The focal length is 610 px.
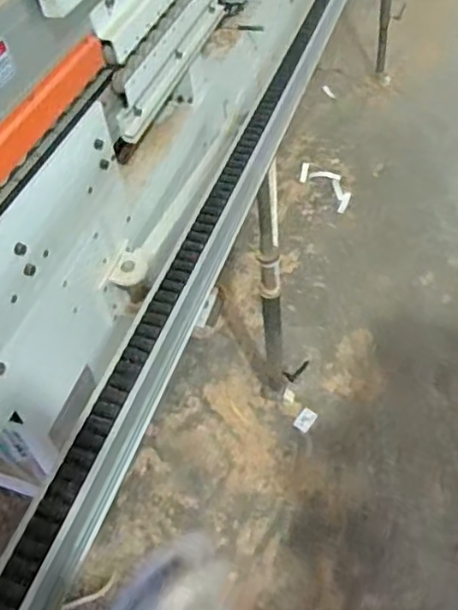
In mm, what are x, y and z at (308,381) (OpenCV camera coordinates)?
(213, 186, 1688)

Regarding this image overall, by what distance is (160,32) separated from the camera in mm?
1205

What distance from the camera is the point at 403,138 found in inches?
88.29

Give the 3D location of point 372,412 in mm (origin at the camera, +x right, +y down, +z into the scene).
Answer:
(367, 256, 1629)

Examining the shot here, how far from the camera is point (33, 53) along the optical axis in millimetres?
898

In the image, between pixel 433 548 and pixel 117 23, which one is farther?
pixel 433 548

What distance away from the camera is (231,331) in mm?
1844

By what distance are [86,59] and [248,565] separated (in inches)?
45.01

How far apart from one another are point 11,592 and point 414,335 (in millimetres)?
1330

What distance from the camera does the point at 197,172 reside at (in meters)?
1.45

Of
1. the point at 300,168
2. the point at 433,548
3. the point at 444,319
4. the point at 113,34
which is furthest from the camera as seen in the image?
the point at 300,168

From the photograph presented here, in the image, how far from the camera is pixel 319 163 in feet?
7.23

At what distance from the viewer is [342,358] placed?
5.686 feet

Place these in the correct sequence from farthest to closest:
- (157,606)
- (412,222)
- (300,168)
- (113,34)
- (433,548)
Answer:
(300,168), (412,222), (433,548), (113,34), (157,606)

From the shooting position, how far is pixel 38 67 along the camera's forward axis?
918 mm

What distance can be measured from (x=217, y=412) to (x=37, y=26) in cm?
111.3

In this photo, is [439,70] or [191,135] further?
[439,70]

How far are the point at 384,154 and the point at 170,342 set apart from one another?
1.71 metres

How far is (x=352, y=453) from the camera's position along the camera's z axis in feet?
5.19

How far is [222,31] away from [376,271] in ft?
2.87

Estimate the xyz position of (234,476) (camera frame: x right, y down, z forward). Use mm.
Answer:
(15, 397, 1577)

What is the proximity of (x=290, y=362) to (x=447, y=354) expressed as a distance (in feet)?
1.35

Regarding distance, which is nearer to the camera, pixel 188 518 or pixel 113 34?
pixel 113 34
